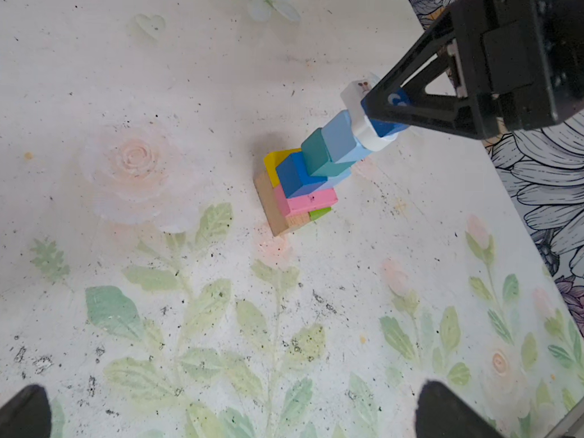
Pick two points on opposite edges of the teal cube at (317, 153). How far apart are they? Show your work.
Real size ≈ 4.0 cm
Opposite edges: (305, 140), (337, 176)
Size in the image = √((337 - 305)² + (176 - 140)²) = 48 px
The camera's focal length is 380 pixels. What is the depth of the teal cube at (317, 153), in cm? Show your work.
Depth = focal length · real size / size in the image = 380 · 4.0 / 48 = 31.7 cm
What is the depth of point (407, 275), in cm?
44.0
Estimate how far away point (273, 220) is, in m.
0.38
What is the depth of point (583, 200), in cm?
58.2
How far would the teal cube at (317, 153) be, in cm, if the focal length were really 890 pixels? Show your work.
Depth = focal length · real size / size in the image = 890 · 4.0 / 48 = 74.2 cm
